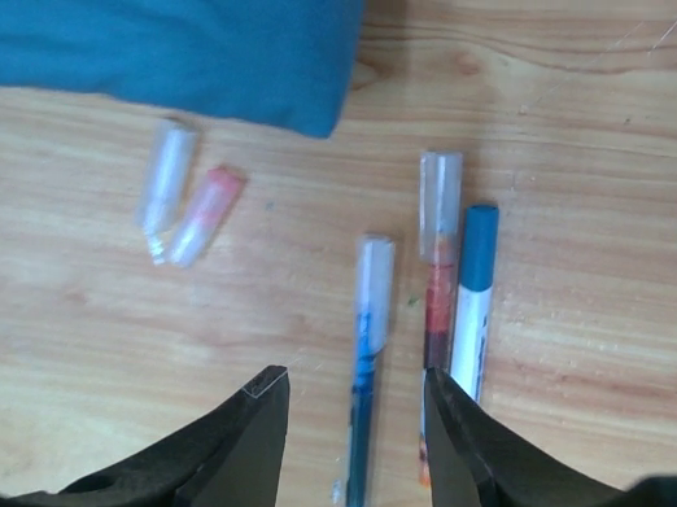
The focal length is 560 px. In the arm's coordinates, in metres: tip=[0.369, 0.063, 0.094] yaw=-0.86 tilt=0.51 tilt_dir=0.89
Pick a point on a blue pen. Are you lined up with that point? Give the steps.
Blue pen: at (374, 245)
Going straight down, the gripper lands at: (382, 287)
Offset right in the image ~ -0.003 m
Offset up in the image ~ 0.017 m
Image right, in the arm's axes = (cos(yaw), sin(yaw)) = (cos(-0.86), sin(-0.86)) = (0.652, -0.758)
Image up, in the arm's axes = (-sin(yaw), cos(yaw)) = (0.758, 0.652)
Move = offset right * image right + offset up * image up = -0.003 * (0.652, -0.758) + 0.017 * (0.758, 0.652) = (0.011, 0.013) m
Goal = tip + move = (0.369, 0.063) + (0.011, 0.013) = (0.380, 0.076) m
Length of the move = sqrt(0.011**2 + 0.013**2) = 0.017 m
Lined up (within 0.02 m)? 0.017 < 0.02, so yes
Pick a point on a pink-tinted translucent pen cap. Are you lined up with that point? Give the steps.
Pink-tinted translucent pen cap: at (221, 187)
Going straight down, the gripper lands at: (382, 287)
Offset right in the image ~ -0.060 m
Offset up in the image ~ 0.039 m
Image right, in the arm's axes = (cos(yaw), sin(yaw)) = (cos(-0.86), sin(-0.86)) = (0.652, -0.758)
Image up, in the arm's axes = (-sin(yaw), cos(yaw)) = (0.758, 0.652)
Move = offset right * image right + offset up * image up = -0.060 * (0.652, -0.758) + 0.039 * (0.758, 0.652) = (-0.010, 0.071) m
Goal = tip + move = (0.369, 0.063) + (-0.010, 0.071) = (0.359, 0.134) m
Length of the move = sqrt((-0.010)**2 + 0.071**2) = 0.072 m
Lined up (within 0.02 m)? 0.072 >= 0.02, so no
